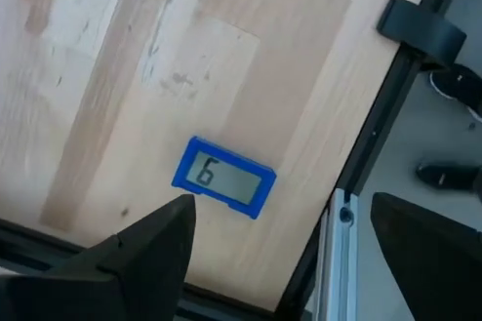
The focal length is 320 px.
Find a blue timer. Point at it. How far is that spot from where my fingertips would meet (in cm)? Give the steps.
Where the fingertips would meet: at (282, 204), depth ≈ 11.0 cm
Blue timer: at (217, 174), depth ≈ 21.2 cm
Forward = object depth - fingertip depth = 21.2 - 11.0 = 10.2 cm
Right of the fingertips ≈ -3.4 cm
Down from the fingertips ≈ -0.2 cm
Distance = √(forward² + right² + down²) = √(10.2² + (-3.4)² + (-0.2)²) = 10.8 cm
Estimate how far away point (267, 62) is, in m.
0.213
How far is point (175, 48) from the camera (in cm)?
20.7
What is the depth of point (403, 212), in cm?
8.7
